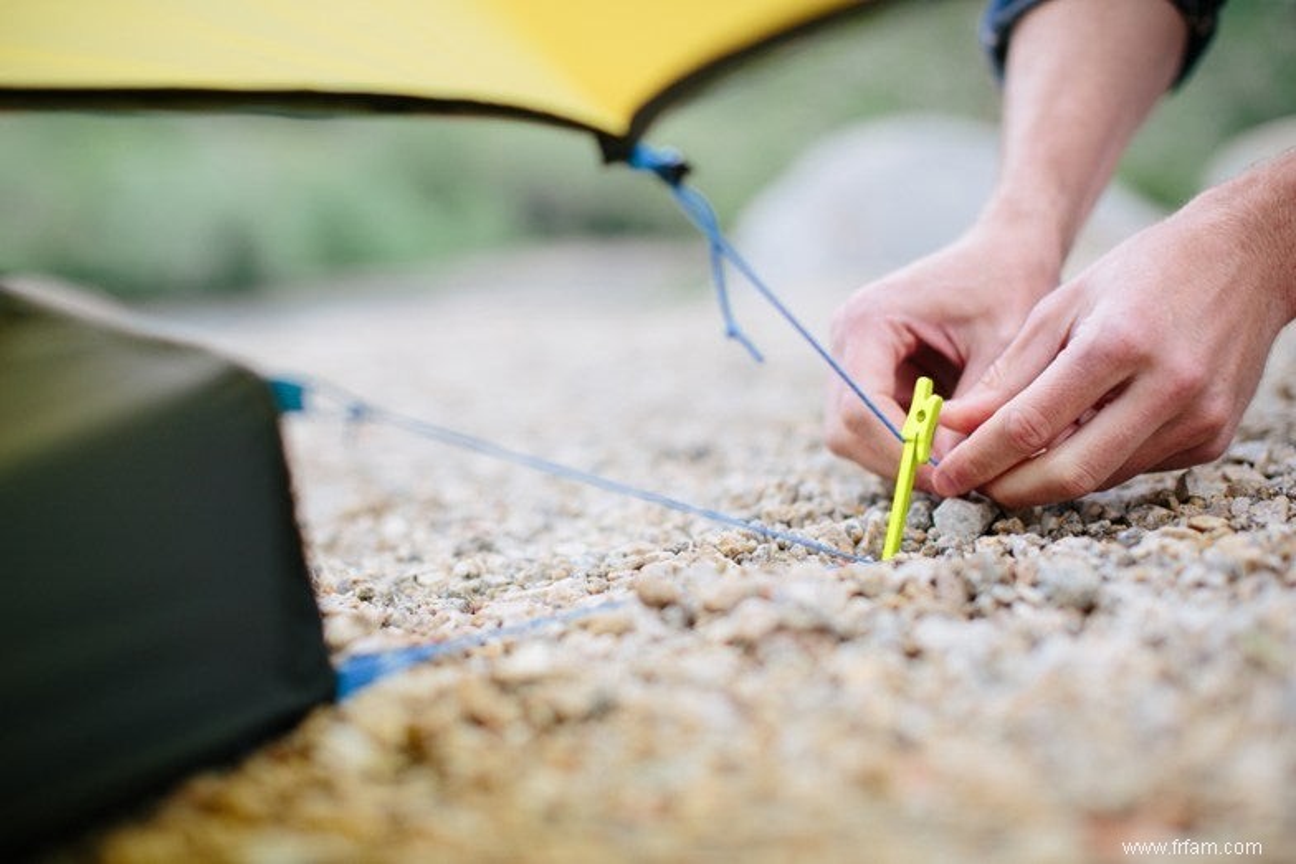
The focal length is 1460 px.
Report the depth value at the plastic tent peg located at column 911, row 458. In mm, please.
841 millimetres.

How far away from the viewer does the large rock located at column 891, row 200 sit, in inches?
It's 110.7 inches away.

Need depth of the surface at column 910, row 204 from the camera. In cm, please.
278.4 centimetres or so.

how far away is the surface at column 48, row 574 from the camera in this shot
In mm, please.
The depth is 645 millimetres.

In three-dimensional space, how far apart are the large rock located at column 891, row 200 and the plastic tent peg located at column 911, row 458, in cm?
About 204.8 centimetres.

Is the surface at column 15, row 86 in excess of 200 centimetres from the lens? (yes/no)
No.

